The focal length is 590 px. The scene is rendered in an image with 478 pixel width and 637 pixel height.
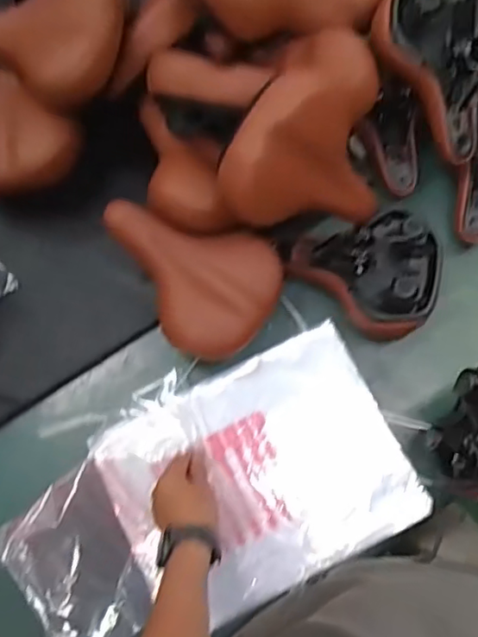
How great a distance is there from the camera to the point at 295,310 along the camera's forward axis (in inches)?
34.14

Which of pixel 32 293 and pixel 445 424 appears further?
pixel 32 293

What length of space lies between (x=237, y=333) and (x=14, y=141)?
41.3 cm

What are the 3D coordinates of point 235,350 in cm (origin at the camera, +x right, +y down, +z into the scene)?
(-0.4, 4.6, 83.3)

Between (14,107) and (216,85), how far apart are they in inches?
11.87

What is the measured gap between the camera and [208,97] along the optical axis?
0.76 m

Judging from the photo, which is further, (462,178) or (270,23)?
(462,178)

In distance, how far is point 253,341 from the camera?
2.740 feet

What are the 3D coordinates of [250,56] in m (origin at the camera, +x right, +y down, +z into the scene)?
(0.019, -0.391, 0.911)

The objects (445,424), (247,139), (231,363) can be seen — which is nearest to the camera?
(247,139)

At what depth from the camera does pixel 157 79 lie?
2.578 feet

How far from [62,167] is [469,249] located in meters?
0.62

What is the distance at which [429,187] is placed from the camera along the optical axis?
35.80 inches

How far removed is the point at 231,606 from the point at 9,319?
0.51m

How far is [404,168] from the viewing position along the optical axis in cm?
88.3

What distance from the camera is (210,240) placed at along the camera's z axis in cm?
79.3

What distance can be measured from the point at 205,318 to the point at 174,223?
0.13m

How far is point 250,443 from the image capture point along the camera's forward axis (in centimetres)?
82.4

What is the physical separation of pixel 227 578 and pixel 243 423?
210 millimetres

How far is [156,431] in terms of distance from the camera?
0.80m

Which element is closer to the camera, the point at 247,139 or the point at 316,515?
the point at 247,139

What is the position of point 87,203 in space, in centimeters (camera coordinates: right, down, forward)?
(-22.4, -16.9, 89.4)

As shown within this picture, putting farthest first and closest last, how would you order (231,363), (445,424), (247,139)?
1. (231,363)
2. (445,424)
3. (247,139)
